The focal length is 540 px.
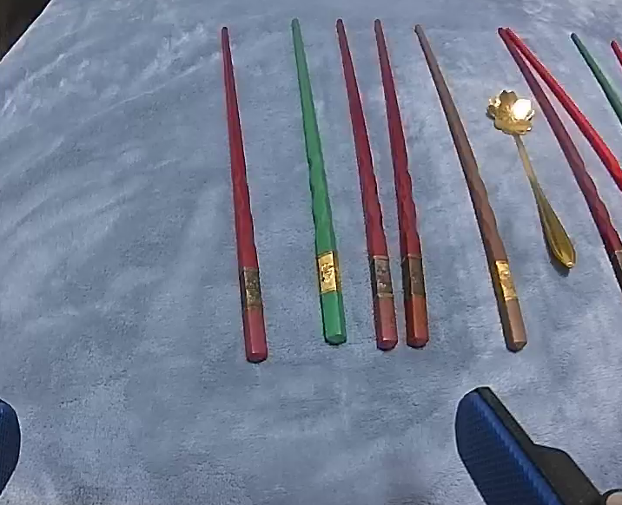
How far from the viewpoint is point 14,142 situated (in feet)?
0.919

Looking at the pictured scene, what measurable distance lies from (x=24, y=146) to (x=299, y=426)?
0.741ft

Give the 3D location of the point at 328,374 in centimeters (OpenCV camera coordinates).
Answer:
(0.7, 4.5, 19.6)

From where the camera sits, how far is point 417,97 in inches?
11.65

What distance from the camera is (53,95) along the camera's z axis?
30.8 cm

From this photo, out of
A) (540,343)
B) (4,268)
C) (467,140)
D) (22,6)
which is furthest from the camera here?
(22,6)

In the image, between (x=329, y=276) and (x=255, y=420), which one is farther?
(x=329, y=276)

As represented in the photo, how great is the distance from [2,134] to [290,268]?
0.677 feet

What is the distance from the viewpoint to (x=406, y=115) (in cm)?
28.6

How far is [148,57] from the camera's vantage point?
0.327 meters

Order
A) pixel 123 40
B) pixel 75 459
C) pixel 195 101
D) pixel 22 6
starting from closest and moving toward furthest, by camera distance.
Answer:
pixel 75 459 < pixel 195 101 < pixel 123 40 < pixel 22 6

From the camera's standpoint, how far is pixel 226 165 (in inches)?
10.30

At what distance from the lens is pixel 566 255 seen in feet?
0.725

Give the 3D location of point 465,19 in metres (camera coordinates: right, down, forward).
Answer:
(0.118, -0.169, 0.357)

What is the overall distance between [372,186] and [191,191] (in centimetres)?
8.6

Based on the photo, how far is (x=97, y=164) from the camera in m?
0.265

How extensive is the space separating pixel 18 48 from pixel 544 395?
0.422 meters

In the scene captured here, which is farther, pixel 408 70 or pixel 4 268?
pixel 408 70

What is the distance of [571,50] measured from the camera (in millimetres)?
337

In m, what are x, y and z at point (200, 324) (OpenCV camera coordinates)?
(-0.044, 0.029, 0.209)

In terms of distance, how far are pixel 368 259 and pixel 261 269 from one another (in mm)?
46

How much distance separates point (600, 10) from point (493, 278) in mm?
326

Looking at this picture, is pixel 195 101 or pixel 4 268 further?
pixel 195 101
